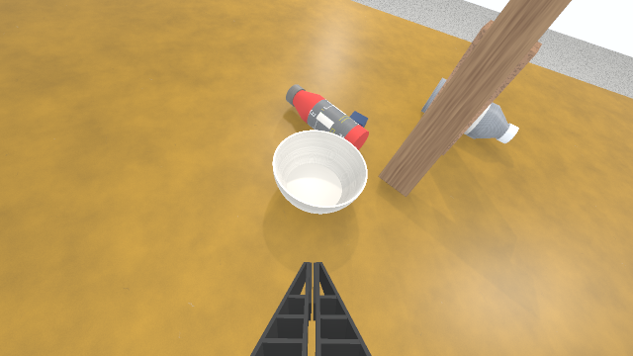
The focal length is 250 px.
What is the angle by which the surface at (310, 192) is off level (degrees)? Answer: approx. 0°
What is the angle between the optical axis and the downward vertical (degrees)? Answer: approx. 36°
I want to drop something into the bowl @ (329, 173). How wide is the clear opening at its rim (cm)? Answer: approx. 10 centimetres
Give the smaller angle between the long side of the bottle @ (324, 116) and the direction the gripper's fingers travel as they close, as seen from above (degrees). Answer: approx. 43°
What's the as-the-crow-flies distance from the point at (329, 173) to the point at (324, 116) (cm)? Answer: approx. 8 centimetres
